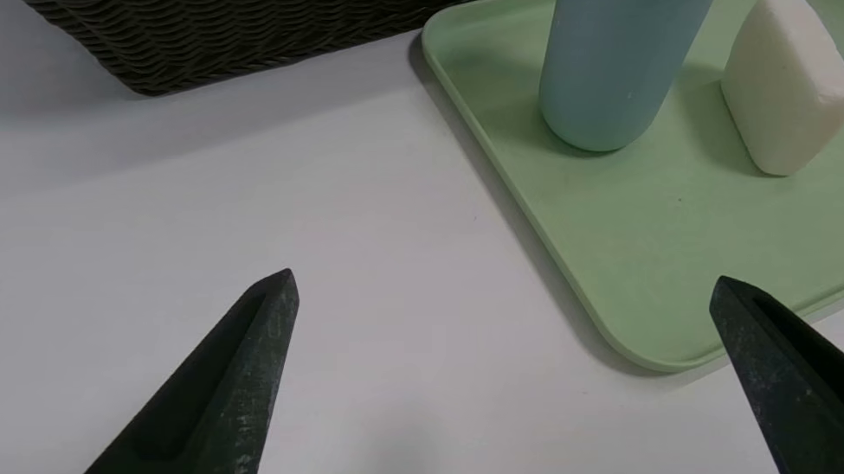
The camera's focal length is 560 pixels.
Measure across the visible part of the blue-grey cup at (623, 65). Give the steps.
Real size ≈ 6.4 cm
Opposite edges: (547, 51), (675, 76)
Size in the image = √((675 − 547)² + (76 − 51)²) = 130 px
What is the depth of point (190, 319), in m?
0.253
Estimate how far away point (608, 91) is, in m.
0.273
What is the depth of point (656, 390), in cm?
25.0
